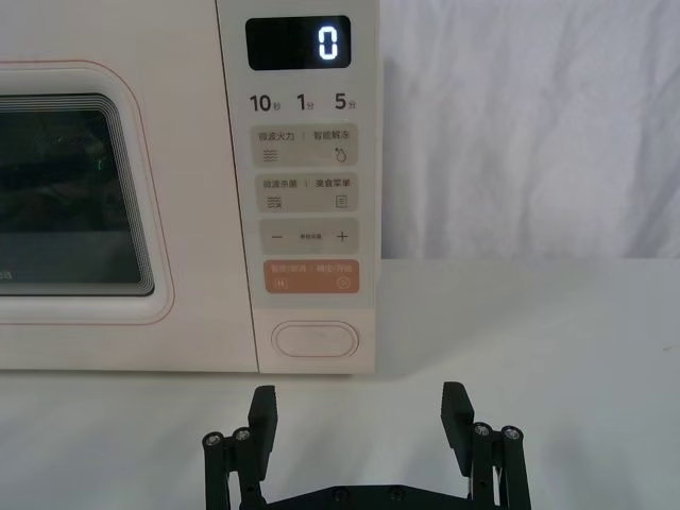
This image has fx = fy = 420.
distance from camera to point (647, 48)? 478 mm
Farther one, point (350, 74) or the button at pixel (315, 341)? the button at pixel (315, 341)
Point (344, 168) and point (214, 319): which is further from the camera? point (214, 319)
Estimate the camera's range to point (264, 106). 221 mm
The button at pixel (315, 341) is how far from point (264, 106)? 149 mm
